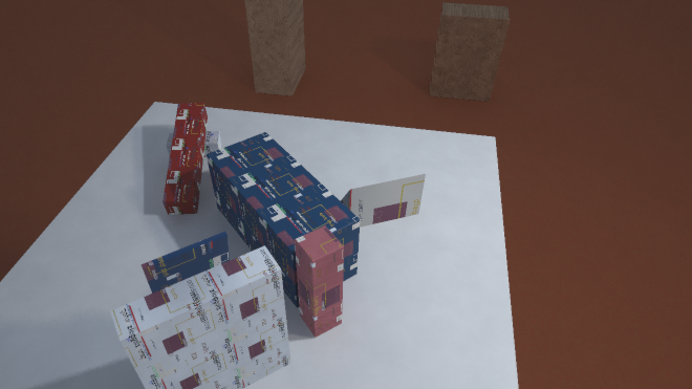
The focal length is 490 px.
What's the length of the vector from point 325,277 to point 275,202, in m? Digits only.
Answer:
0.127
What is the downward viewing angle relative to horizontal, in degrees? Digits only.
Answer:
41
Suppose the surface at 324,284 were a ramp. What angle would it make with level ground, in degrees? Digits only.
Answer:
90
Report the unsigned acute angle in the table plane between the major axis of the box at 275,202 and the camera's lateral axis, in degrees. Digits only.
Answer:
53
